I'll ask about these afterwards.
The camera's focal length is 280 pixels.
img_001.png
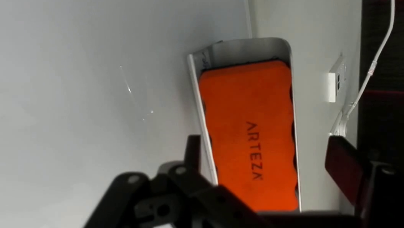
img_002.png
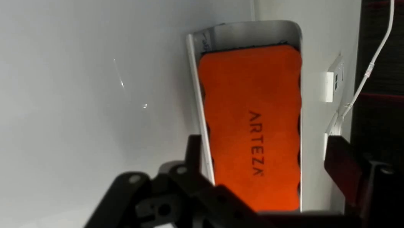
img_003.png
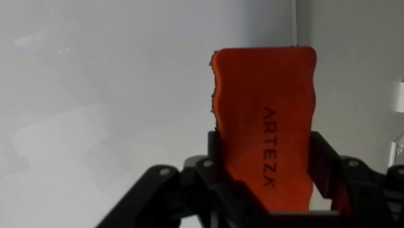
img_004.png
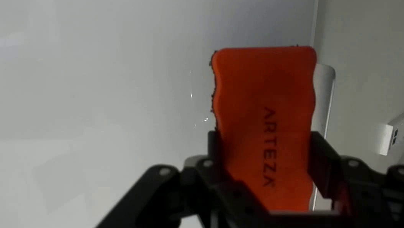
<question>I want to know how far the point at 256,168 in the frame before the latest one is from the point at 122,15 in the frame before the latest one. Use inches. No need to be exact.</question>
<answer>around 5 in</answer>
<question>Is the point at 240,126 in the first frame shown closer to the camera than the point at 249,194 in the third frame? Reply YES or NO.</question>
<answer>NO</answer>
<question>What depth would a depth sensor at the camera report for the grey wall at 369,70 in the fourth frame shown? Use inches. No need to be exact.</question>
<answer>around 18 in</answer>
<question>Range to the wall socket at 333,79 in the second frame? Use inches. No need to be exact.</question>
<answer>around 23 in</answer>
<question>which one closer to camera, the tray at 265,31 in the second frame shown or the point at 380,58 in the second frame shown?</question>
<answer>the tray at 265,31 in the second frame shown</answer>
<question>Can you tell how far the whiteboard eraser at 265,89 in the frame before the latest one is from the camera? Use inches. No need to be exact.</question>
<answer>around 6 in</answer>
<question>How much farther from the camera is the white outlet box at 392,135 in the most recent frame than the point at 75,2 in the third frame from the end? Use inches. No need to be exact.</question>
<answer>19 in</answer>
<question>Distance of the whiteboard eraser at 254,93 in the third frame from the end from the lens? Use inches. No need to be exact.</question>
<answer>around 6 in</answer>
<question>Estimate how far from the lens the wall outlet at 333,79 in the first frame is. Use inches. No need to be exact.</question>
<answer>around 23 in</answer>
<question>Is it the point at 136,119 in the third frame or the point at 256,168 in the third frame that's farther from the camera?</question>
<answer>the point at 136,119 in the third frame</answer>
